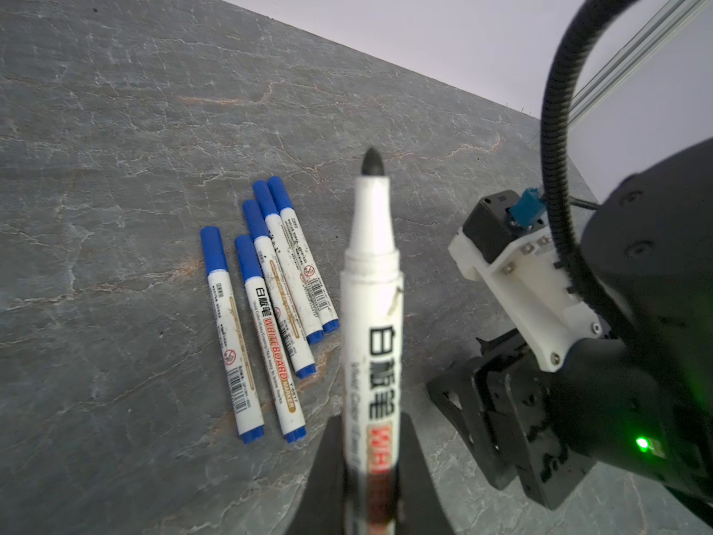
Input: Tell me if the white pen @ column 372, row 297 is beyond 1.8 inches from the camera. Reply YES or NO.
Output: YES
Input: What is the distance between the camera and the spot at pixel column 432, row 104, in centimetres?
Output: 47.5
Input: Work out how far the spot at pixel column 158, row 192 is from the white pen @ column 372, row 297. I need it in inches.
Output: 9.4
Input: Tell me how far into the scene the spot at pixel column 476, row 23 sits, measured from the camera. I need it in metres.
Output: 0.473
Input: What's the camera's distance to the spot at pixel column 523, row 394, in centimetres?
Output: 14.9
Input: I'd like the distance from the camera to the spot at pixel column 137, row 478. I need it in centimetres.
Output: 15.7
